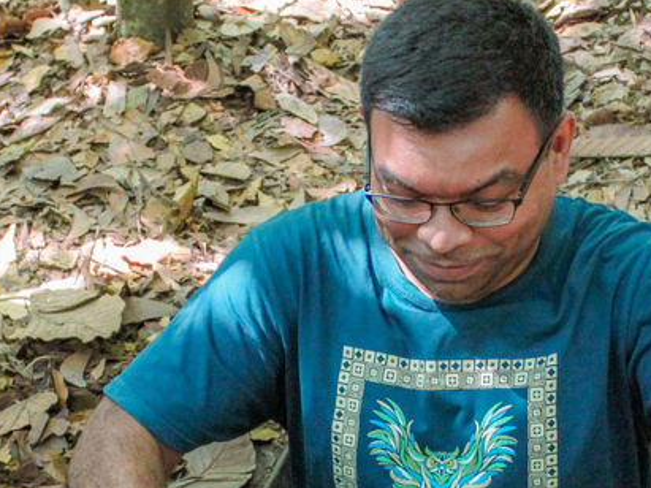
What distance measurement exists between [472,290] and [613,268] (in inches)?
13.1

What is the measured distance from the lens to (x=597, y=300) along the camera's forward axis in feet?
8.38

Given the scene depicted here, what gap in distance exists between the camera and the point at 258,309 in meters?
2.66

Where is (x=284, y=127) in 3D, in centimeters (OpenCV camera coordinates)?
(-17, -48, 470)

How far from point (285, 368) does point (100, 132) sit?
86.6 inches

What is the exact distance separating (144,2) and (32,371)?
73.5 inches

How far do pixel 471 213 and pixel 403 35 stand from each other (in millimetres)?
402

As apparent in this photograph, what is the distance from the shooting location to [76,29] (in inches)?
203

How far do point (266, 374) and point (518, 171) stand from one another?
0.80 m

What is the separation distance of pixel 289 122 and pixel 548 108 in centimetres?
237

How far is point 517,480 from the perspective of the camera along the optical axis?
8.48 ft

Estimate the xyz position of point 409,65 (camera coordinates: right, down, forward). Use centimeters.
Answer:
(17, -37, 232)

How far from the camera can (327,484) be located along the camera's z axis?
276 cm

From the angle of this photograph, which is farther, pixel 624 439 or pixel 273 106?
pixel 273 106

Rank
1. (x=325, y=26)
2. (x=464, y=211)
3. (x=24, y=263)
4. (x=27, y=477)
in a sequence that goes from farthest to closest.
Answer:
(x=325, y=26), (x=24, y=263), (x=27, y=477), (x=464, y=211)

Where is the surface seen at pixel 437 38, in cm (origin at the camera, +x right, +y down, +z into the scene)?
(23, -43, 234)

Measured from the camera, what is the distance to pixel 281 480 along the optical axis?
3.28 meters

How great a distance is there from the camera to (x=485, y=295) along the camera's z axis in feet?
8.44

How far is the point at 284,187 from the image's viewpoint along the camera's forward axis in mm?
4433

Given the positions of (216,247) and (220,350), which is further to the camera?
(216,247)

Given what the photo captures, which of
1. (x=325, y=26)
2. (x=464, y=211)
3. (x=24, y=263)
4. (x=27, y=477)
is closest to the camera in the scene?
(x=464, y=211)

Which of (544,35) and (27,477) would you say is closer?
(544,35)

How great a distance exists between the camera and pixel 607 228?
264cm
